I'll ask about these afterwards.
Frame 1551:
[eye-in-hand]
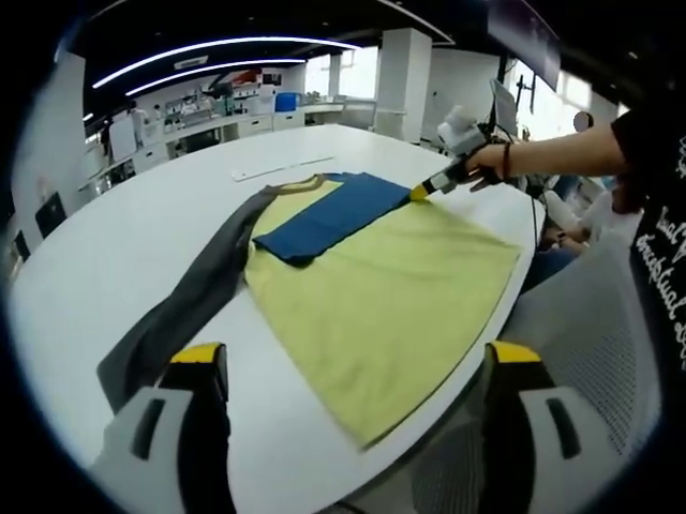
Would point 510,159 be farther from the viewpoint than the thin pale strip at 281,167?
no
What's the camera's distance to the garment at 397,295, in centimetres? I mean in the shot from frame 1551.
24.7
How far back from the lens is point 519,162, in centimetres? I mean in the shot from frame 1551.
26.7
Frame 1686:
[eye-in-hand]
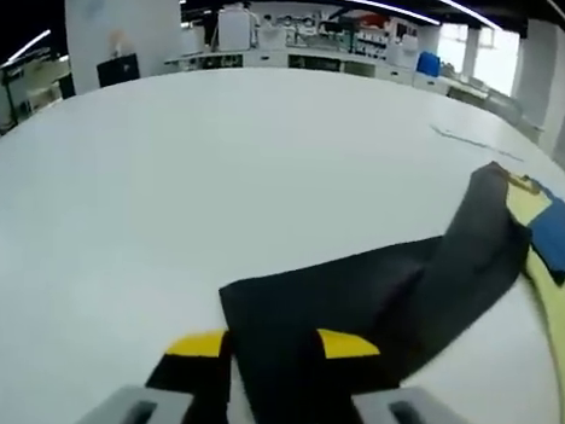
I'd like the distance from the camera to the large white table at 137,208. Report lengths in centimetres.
20.4
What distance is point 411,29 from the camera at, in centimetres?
379.4
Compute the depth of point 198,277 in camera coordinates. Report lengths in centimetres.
15.2
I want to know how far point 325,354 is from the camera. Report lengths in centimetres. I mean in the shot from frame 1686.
8.4
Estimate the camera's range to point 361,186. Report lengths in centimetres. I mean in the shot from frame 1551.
45.6
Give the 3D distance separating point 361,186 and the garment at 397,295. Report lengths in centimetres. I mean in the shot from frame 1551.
28.0
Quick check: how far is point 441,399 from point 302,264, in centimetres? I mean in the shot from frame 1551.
21.5
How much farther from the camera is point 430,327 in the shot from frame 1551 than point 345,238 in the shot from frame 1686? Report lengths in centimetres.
3.0
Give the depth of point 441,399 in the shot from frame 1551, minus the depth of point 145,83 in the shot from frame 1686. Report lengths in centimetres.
-61.8
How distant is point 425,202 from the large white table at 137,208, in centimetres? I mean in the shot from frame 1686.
27.7
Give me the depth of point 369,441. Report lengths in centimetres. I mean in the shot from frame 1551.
12.8
